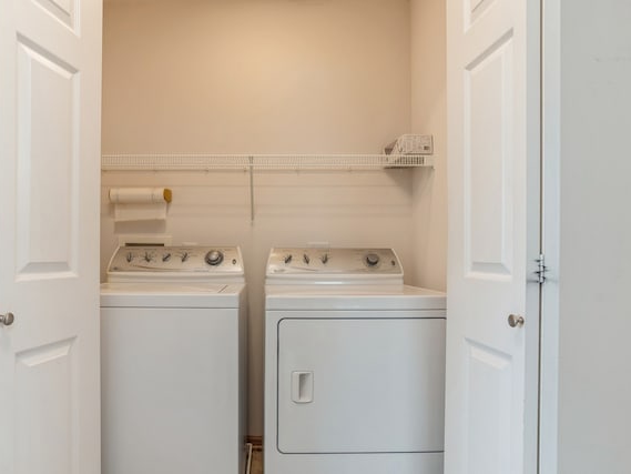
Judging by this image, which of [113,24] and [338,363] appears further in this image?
[113,24]

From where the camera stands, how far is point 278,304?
1489 millimetres

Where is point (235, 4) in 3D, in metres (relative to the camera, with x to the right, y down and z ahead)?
(-0.47, -1.37, 2.27)

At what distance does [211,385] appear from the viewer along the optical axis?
1467mm

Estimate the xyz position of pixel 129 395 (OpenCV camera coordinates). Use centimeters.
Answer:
(-71, 60, 146)

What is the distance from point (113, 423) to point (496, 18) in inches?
72.5

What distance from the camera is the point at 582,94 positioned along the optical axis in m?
0.87

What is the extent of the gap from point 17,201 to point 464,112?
4.23ft

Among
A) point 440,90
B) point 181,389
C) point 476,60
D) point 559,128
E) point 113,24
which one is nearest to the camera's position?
point 559,128

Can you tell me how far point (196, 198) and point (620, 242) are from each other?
199 centimetres

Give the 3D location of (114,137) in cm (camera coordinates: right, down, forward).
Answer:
(-118, -59, 227)

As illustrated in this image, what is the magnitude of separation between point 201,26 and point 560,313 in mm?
2341

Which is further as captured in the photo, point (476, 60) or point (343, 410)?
point (343, 410)

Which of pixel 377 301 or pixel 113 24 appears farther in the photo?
pixel 113 24

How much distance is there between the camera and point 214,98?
228cm

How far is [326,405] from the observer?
1.48 metres

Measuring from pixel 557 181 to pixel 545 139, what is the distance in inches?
4.0

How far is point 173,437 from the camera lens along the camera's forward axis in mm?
1465

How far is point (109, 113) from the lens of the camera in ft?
7.46

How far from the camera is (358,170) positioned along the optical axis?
2291 mm

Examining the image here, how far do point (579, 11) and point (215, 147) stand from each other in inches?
72.7

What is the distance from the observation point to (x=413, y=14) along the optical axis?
7.37 ft

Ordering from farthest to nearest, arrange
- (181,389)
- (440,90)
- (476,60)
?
(440,90), (181,389), (476,60)
